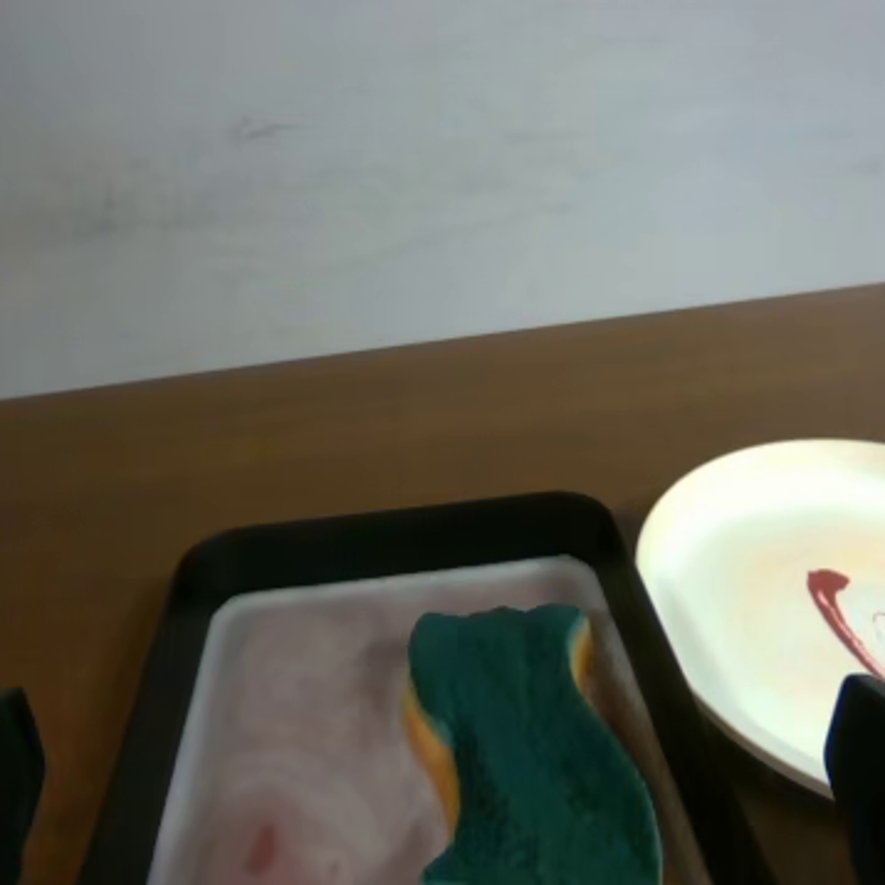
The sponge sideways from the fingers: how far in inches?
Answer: right 1.1 in
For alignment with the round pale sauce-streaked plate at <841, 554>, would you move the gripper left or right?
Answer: right
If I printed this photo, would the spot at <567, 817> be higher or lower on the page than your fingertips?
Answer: lower
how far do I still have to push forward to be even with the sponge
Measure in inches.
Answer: 4.3 in
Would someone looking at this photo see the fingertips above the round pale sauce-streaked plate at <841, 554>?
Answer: no
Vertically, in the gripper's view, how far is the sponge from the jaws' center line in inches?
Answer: down 5.0 in
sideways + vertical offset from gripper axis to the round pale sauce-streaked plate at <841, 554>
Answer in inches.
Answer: right 6.8 in, then down 4.8 in
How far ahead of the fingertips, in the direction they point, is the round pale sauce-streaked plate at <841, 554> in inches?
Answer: 8.6 in
